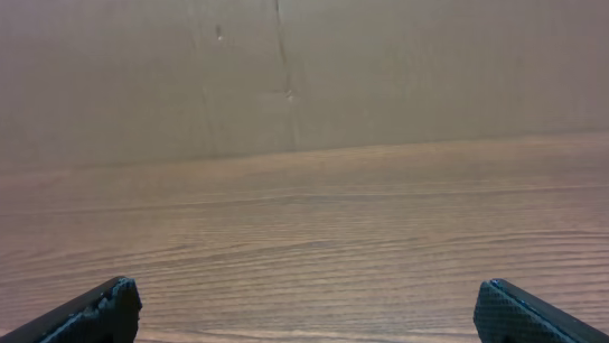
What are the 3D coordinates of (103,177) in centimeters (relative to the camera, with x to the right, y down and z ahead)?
(-36.1, 1.1, 65.3)

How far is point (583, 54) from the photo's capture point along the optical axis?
535mm

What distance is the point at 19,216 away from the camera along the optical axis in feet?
1.836

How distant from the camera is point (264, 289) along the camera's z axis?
1.170 feet

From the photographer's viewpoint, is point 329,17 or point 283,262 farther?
point 329,17

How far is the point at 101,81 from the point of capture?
630mm

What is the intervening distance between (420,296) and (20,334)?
314 millimetres

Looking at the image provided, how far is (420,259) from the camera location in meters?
0.365

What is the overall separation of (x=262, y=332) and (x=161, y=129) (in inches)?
18.28

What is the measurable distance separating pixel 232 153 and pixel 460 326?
0.480 metres

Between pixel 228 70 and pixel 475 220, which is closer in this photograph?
pixel 475 220

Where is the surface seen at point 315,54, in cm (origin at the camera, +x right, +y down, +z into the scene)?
(1.7, -18.8, 57.8)

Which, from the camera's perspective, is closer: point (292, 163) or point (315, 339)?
point (315, 339)

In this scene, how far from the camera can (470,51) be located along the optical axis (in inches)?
21.68

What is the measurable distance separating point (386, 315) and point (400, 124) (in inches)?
14.60

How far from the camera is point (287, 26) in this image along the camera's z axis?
0.565 meters

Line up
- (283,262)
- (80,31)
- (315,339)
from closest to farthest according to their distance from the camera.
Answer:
(315,339), (283,262), (80,31)

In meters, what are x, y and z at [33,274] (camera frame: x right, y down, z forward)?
(-0.317, 0.119, 0.424)

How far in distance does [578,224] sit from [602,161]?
16.8cm

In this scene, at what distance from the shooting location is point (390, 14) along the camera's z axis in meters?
0.541

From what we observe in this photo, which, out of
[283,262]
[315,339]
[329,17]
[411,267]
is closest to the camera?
[315,339]

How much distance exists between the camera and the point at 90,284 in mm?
397

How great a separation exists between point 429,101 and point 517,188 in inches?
7.93
